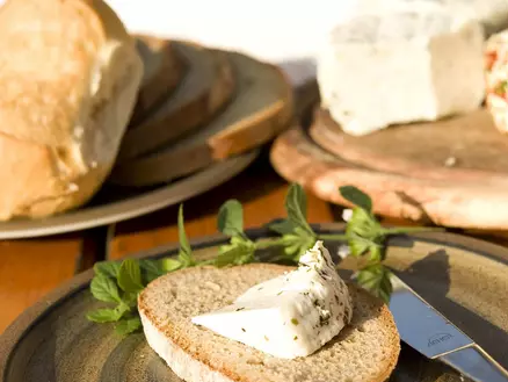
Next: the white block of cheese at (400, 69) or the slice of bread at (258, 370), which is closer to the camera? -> For the white block of cheese at (400, 69) versus the slice of bread at (258, 370), closer to the camera is the slice of bread.
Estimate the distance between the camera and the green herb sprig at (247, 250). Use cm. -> The scene depth at the green herb sprig at (247, 250) is 58.9 centimeters.
